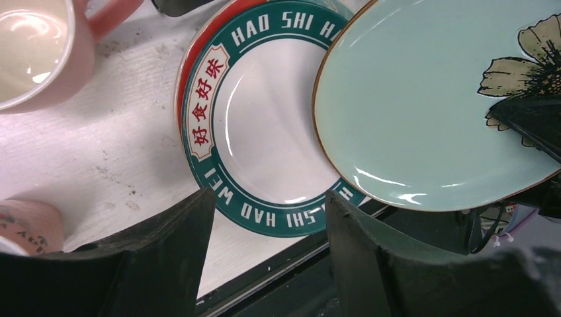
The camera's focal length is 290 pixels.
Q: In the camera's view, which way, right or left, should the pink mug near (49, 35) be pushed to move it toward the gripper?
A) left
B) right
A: B
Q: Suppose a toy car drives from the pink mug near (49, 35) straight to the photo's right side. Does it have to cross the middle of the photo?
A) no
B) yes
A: B
